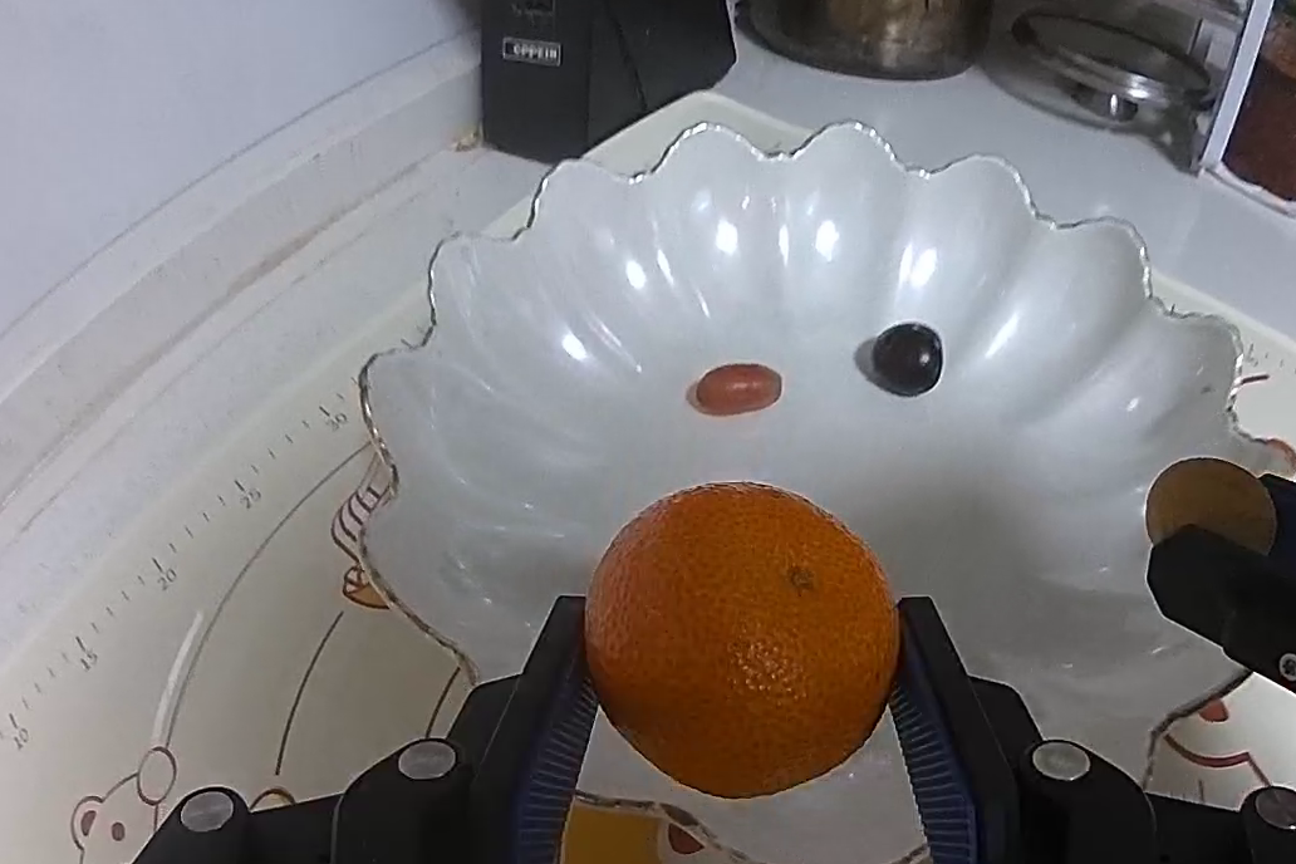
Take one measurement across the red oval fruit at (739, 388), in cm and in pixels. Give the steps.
True size ≈ 3.5 cm
Endpoints: (686, 397), (781, 381)
Size in pixels = √((781 - 686)² + (397 - 381)²) = 96 px
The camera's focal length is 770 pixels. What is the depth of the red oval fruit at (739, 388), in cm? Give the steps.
Depth = focal length · true size / size in pixels = 770 · 3.5 / 96 = 28.1 cm
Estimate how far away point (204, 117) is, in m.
0.30
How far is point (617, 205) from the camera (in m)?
0.29
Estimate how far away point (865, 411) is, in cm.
29.1
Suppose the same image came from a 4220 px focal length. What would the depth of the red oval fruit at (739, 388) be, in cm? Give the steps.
Depth = focal length · true size / size in pixels = 4220 · 3.5 / 96 = 153.9 cm
